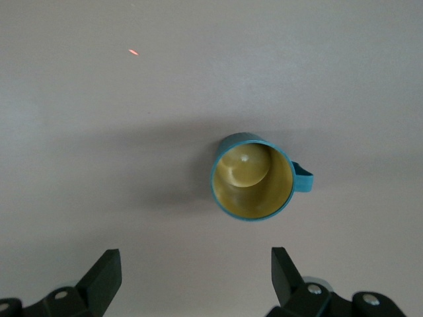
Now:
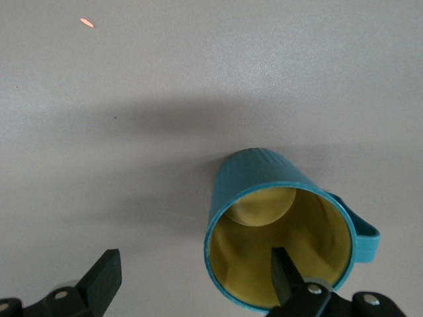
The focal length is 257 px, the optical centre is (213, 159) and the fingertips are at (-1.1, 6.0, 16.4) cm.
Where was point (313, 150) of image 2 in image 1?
[281, 133]
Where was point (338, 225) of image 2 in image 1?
[287, 169]
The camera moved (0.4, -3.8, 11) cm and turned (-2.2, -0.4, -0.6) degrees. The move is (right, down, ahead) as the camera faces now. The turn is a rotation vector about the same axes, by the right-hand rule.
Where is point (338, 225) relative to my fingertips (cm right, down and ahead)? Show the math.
Match in image 1: (287, 169)
Lens distortion: small
Without the rotation = (287, 169) rotated by (2.2, 0.4, 0.6) degrees = (289, 160)
Disparity in y = 160 - 225 = -65 px
Pixels from centre = 160 - 159 = 1 px
Depth = (focal length · move down - pixels from centre · move ahead) / disparity = (257 · (-3.8) - 1 · 11) / (-65) = (-976.6 - 11) / (-65) = -987.6 / (-65) = 15.2 cm
Right of the camera = (x - centre x) · depth / focal length = (338 - 213) · 15.2 / 257 = 7.4 cm
Down from the camera = (y - centre y) · depth / focal length = (225 - 159) · 15.2 / 257 = 3.9 cm
From the fingertips = (right, down, depth) - fingertips = (7.4, 3.9, 15.2) - (-1.1, 6.0, 16.4) = (8.5, -2.1, -1.2) cm
If I closed now, would that point be between the fingertips? no
